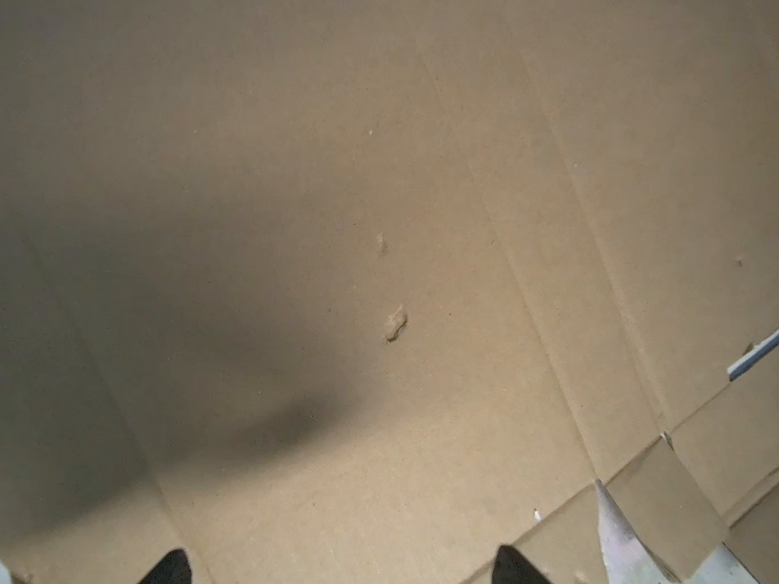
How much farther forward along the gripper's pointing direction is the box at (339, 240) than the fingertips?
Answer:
9.0 cm.
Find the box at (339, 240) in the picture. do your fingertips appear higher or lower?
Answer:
Lower.
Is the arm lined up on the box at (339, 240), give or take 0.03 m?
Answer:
No.
